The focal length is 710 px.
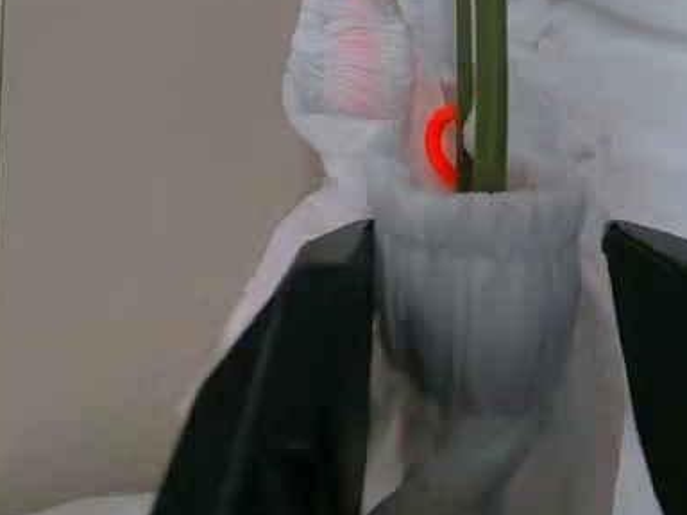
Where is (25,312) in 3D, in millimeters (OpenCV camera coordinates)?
(-104, 17, 246)

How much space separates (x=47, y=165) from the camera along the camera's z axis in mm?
261

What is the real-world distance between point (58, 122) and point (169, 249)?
2.96 inches

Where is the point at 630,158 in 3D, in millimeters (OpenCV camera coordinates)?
(82, -28, 194)

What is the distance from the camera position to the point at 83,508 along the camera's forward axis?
0.202 metres

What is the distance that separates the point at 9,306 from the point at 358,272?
8.14 inches

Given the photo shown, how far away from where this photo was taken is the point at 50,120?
26.7 centimetres

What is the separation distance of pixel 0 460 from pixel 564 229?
0.684 ft

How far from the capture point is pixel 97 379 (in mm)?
228

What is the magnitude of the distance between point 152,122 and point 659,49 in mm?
168

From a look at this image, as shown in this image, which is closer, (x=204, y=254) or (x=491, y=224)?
(x=491, y=224)

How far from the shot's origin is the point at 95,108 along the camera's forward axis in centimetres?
26.1

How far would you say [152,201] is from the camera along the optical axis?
0.238 meters

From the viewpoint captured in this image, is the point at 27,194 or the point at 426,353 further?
the point at 27,194

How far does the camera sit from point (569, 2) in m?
0.210

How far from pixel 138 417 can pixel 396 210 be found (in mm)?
158

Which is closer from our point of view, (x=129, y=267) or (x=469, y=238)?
(x=469, y=238)

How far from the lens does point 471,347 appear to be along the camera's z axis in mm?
86

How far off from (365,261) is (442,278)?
1.0 centimetres

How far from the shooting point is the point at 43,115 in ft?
0.883

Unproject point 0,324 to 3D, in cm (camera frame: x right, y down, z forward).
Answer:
(-11.3, 2.2, 24.9)
